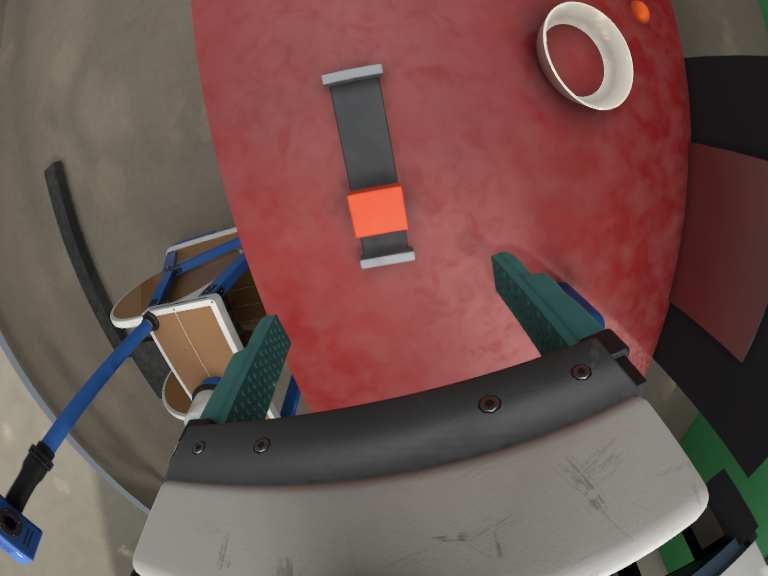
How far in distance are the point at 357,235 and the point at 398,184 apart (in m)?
0.07

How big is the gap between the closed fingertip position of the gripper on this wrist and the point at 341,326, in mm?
281

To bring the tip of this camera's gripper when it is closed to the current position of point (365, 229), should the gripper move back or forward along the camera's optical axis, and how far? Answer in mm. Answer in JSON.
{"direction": "forward", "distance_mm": 172}

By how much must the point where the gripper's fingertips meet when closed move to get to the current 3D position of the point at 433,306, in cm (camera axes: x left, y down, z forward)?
(-6.6, 1.8, 26.0)

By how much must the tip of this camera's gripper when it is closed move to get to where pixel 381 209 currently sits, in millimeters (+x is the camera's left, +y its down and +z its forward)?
(3, -89, 163)

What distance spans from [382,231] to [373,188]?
4.8cm

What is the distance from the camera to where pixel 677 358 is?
409mm

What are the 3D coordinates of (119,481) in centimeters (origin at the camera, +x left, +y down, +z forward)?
(415.9, 304.2, 290.8)

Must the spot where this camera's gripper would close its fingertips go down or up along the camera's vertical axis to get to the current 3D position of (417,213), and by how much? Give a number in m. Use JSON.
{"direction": "up", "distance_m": 0.095}

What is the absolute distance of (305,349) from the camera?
1.446ft

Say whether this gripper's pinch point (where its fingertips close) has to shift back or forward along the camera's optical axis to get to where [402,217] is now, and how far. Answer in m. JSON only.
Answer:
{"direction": "forward", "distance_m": 0.167}

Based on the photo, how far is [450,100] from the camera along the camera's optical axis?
0.30 m

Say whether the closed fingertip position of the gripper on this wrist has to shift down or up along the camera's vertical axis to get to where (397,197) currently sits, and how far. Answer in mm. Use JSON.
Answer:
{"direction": "up", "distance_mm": 100}

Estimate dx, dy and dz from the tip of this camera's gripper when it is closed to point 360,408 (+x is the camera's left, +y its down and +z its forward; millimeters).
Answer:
(6, 19, -88)

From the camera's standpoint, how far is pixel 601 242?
0.37 metres

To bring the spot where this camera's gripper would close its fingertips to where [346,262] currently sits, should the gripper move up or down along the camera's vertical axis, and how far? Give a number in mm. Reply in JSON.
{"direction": "up", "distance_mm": 39}

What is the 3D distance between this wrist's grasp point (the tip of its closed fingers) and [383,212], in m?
0.18

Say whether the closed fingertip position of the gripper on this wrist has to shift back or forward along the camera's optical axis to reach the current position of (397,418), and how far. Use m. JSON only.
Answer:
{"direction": "back", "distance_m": 0.093}

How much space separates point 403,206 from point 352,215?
5.4 cm

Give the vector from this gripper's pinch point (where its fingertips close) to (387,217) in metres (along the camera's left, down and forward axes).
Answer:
(-0.003, -0.081, 0.167)
